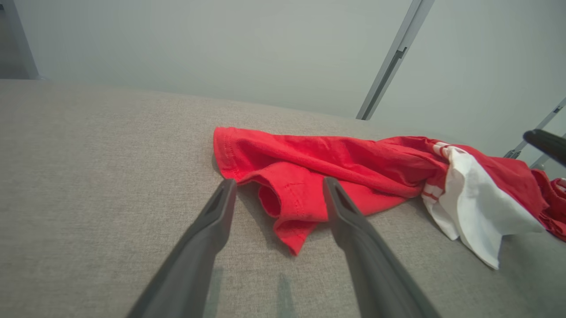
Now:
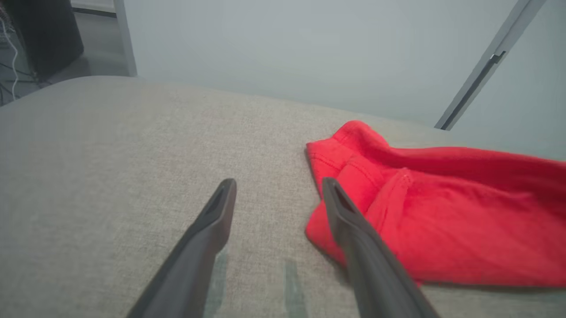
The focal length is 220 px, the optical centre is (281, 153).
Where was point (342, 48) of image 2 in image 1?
[264, 45]
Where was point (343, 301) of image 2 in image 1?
[230, 281]
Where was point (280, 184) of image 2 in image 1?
[178, 179]
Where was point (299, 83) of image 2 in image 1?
[226, 81]
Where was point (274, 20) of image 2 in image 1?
[191, 16]
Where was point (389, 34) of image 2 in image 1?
[306, 32]
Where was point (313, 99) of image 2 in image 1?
[242, 96]
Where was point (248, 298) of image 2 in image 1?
[128, 294]
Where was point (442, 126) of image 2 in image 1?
[362, 116]
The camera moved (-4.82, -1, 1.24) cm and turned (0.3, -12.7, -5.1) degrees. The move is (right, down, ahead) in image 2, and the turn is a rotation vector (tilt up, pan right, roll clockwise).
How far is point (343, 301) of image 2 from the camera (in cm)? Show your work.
Match in image 1: (230, 281)
Lens distortion: small
Without the rotation = (230, 281) rotated by (-0.3, 12.7, 5.1) degrees = (269, 276)
Parallax in x = 269 - 343 = -74 px
Pixels from centre = 269 - 281 = -12 px
Depth = (focal length * move right - pixels from centre * move ahead) / parallax = (220 * (-4.82) - (-12) * 1.24) / (-74) = (-1060.4 - (-14.88)) / (-74) = -1045.52 / (-74) = 14.1 cm
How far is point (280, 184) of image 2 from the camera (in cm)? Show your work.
Match in image 1: (178, 179)
Lens distortion: small
Without the rotation = (178, 179) rotated by (-0.3, 12.7, 5.1) degrees = (231, 172)
Parallax in x = 231 - 280 = -49 px
Pixels from centre = 231 - 281 = -50 px
Depth = (focal length * move right - pixels from centre * move ahead) / parallax = (220 * (-4.82) - (-50) * 1.24) / (-49) = (-1060.4 - (-62)) / (-49) = -998.4 / (-49) = 20.4 cm
